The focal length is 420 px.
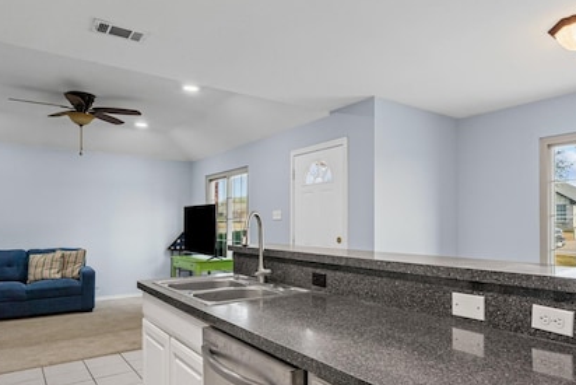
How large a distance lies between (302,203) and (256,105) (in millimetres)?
1320

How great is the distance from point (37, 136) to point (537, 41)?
21.9 ft

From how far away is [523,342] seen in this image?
3.86ft

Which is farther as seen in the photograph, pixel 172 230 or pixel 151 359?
pixel 172 230

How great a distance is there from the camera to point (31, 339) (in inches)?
190

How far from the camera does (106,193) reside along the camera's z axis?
24.3ft

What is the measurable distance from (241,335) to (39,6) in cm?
233

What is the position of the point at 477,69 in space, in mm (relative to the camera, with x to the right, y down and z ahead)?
(1535, -988, 3263)

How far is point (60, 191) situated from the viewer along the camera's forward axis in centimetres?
707

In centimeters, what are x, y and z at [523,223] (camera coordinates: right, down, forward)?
(241, 32, 400)

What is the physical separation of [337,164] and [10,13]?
9.69ft

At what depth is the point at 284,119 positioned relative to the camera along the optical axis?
533 centimetres

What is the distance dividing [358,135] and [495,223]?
5.78 ft

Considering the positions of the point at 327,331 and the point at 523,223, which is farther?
the point at 523,223

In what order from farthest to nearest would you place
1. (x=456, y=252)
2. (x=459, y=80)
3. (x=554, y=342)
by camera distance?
(x=456, y=252) → (x=459, y=80) → (x=554, y=342)

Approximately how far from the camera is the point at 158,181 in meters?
7.90

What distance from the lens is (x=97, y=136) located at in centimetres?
693

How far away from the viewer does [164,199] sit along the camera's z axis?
26.0 ft

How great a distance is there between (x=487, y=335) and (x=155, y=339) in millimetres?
1715

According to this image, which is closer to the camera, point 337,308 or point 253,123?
point 337,308

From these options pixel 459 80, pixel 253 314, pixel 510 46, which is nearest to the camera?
pixel 253 314

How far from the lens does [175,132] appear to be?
703 centimetres

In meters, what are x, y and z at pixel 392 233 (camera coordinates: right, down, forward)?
(1.07, 0.42, 4.14)
